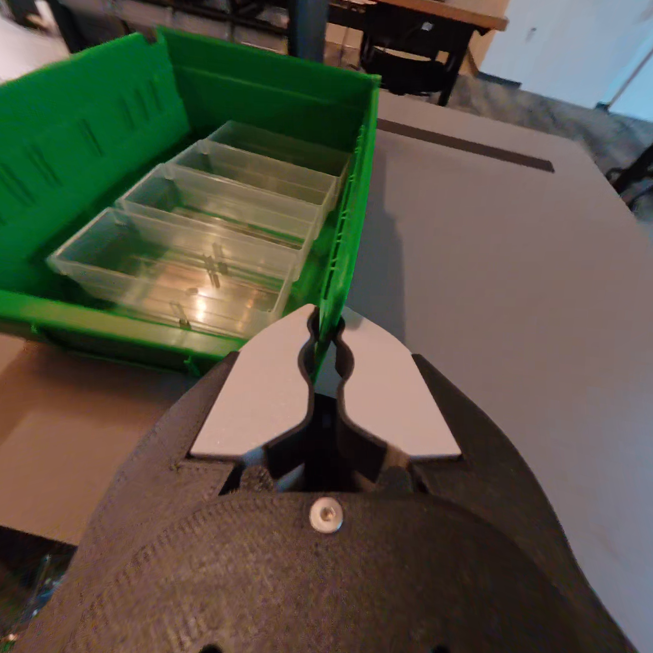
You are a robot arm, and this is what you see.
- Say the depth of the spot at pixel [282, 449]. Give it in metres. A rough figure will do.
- 0.07 metres.
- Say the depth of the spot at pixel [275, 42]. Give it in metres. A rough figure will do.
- 0.27 metres.
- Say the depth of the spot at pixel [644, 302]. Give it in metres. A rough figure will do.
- 0.29 metres.
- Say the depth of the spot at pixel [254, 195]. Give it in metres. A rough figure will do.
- 0.24 metres.
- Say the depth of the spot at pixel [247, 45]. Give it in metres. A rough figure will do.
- 0.25 metres.
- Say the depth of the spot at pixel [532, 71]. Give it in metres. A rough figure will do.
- 3.29 metres.
